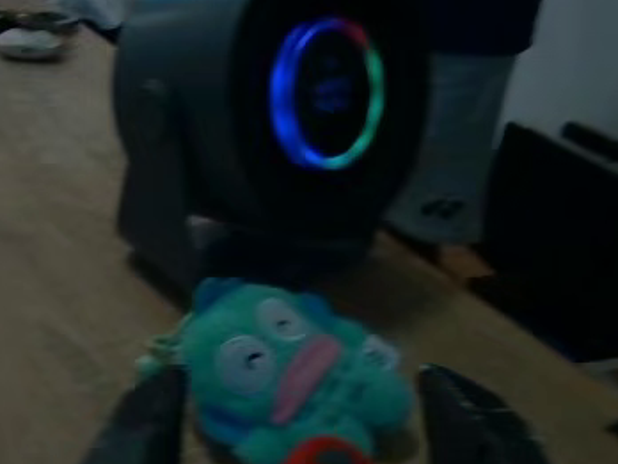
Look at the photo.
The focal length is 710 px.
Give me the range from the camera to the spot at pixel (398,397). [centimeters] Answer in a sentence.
The estimated depth of the spot at pixel (398,397) from the camera is 28.5cm.
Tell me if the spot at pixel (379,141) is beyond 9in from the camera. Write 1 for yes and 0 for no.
1
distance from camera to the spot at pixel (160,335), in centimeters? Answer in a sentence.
The distance from the camera to the spot at pixel (160,335) is 32.5cm.
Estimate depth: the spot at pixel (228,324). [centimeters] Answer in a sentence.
The spot at pixel (228,324) sits 27.7cm from the camera.
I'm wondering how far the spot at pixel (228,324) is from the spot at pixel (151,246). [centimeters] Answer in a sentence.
From the spot at pixel (151,246) to the spot at pixel (228,324) it is 9.5cm.
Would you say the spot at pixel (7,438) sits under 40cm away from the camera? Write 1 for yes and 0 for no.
1
